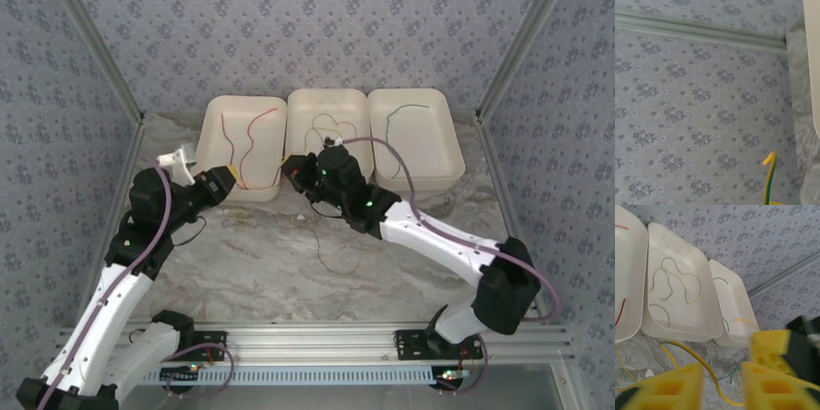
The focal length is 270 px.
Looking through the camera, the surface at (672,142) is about 65 centimeters away.
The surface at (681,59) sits 72 centimeters from the camera.
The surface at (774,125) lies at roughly 72 centimeters from the camera.
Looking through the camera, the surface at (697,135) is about 66 centimeters away.
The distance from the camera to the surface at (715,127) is 68 centimeters.
